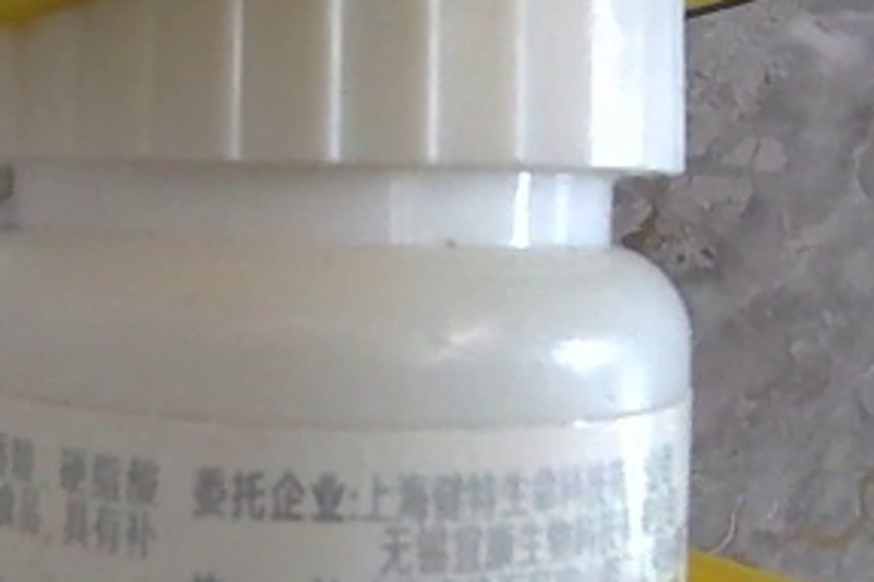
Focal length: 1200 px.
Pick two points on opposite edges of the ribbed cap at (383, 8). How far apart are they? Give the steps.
Physical size ≈ 3.4 cm
Endpoints: (82, 4), (683, 13)
Size in the image = √((683 - 82)² + (13 - 4)²) = 601 px
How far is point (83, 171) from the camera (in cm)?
6.3
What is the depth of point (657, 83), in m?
0.07
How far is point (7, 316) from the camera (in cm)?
6.1
